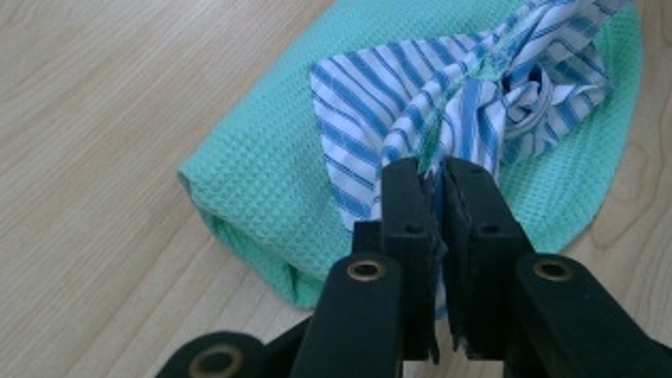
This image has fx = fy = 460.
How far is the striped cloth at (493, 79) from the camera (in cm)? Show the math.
Real span ≈ 9.3 cm
Endpoints: (325, 155), (596, 33)
Span in the image = √((596 − 325)² + (155 − 33)²) = 297 px
Depth = focal length × real span ÷ span in the image = 460 × 9.3 ÷ 297 = 14.4 cm
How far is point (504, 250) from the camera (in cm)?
7.5
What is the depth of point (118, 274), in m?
0.154
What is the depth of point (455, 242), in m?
0.085
